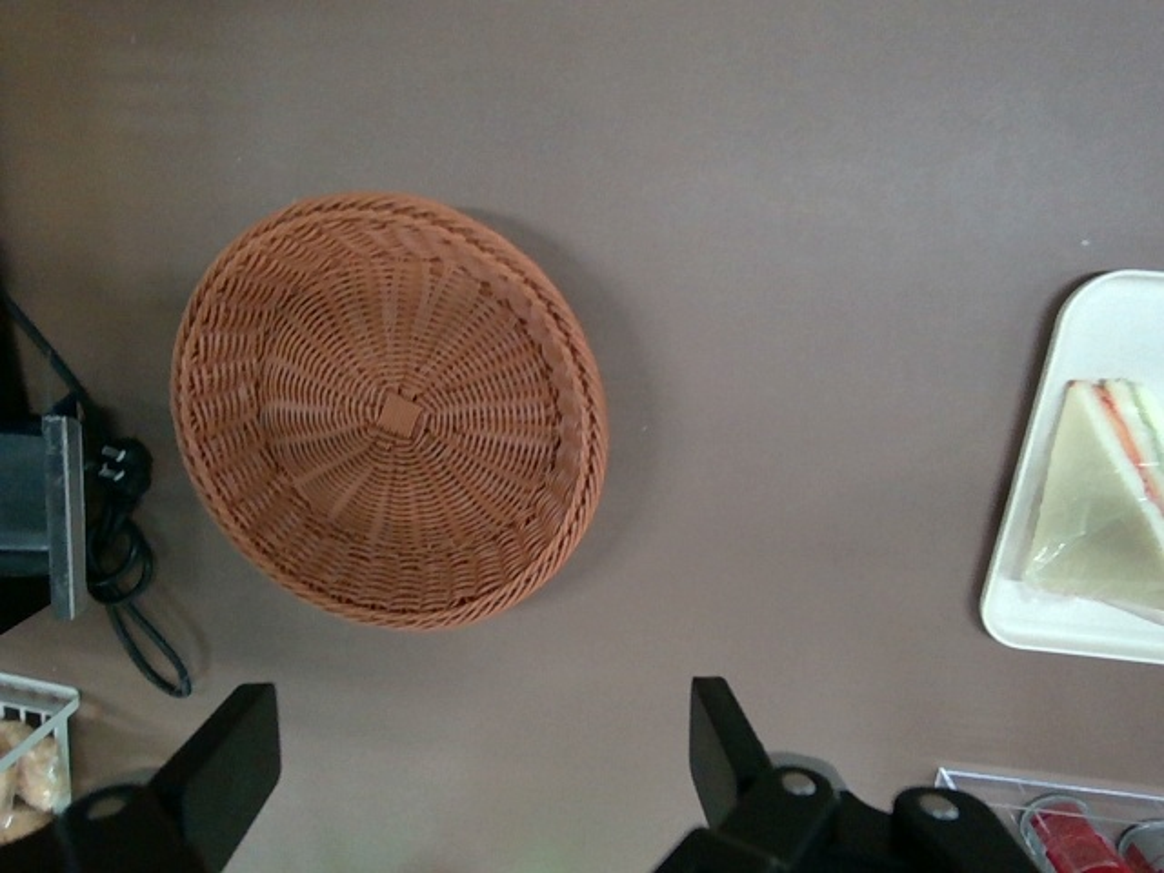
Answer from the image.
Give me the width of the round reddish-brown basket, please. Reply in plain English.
28.9 centimeters, roughly.

